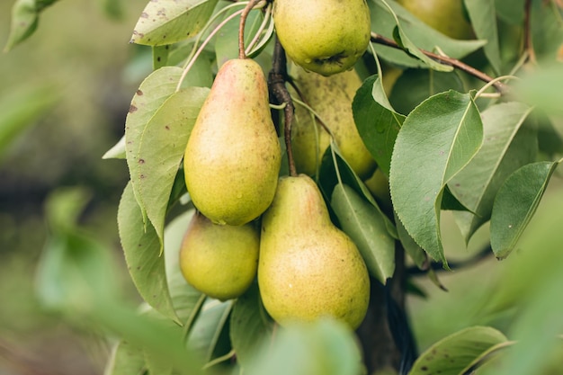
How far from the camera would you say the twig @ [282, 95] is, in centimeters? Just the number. 69.0
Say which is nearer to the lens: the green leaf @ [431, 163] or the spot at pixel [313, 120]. green leaf @ [431, 163]
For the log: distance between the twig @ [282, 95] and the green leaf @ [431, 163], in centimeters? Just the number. 12.6
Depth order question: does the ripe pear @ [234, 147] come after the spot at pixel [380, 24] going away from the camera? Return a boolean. false
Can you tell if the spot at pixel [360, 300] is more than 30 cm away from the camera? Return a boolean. true
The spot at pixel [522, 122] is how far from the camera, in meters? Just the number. 0.736
